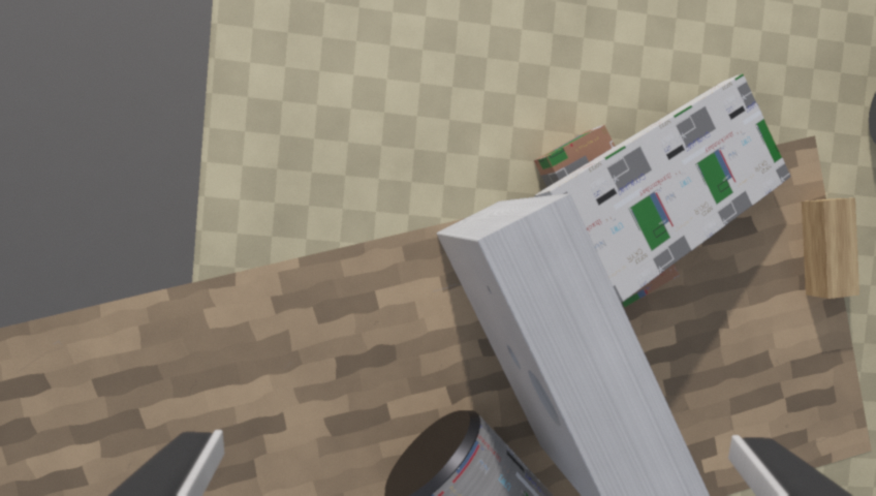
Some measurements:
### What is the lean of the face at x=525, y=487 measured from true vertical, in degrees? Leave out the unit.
35

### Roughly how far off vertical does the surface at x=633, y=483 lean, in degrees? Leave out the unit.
90

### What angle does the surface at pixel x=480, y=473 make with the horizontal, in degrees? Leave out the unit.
31

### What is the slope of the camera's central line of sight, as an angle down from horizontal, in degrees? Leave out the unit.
82

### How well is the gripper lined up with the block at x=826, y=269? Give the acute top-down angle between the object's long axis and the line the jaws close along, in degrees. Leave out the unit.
84

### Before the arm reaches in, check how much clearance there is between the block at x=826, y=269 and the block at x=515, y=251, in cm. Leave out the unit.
17

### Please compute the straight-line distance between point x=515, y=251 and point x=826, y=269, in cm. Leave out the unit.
26

